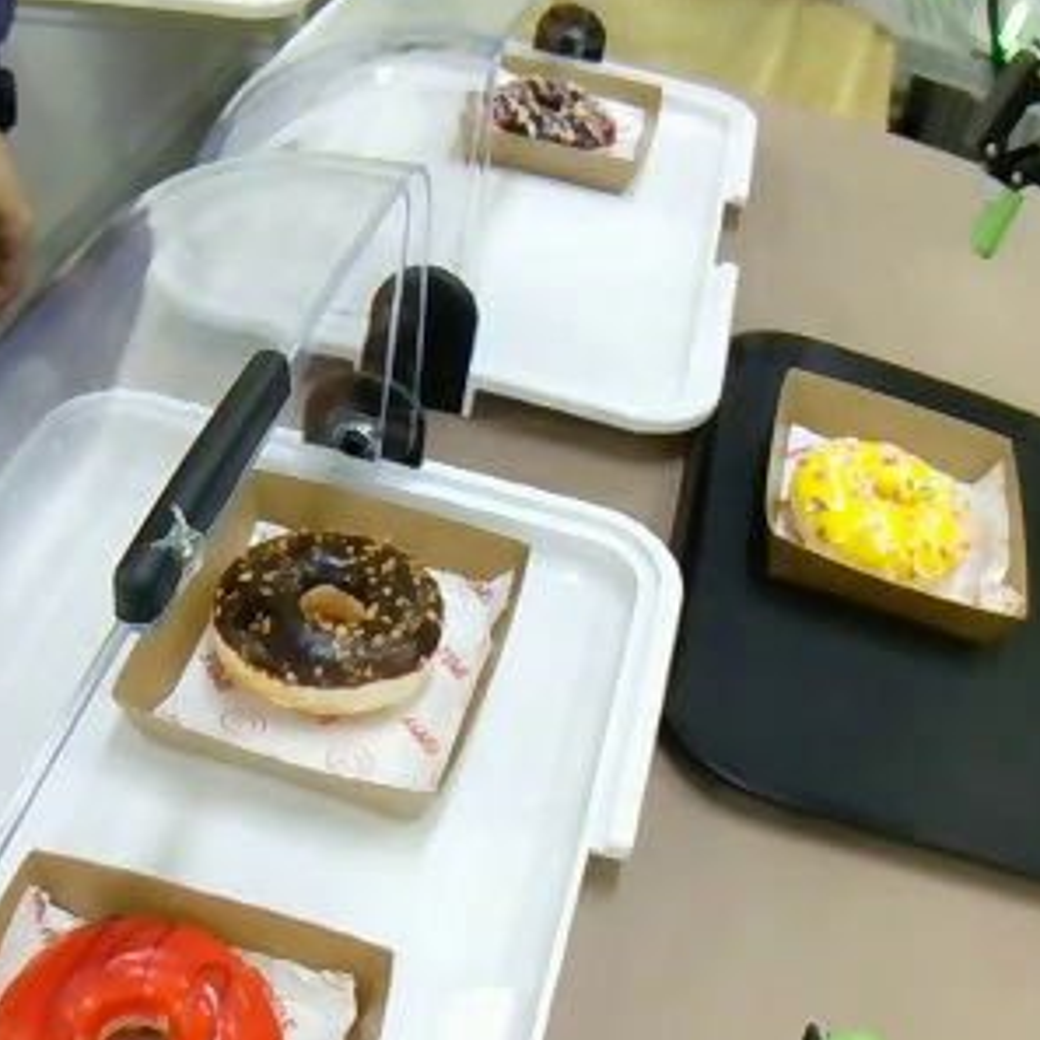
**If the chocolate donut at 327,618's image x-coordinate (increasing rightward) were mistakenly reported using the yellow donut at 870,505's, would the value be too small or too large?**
Too large

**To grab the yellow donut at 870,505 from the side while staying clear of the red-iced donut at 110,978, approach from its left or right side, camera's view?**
Right

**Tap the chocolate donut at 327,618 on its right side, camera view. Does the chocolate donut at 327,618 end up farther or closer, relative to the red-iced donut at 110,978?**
Closer

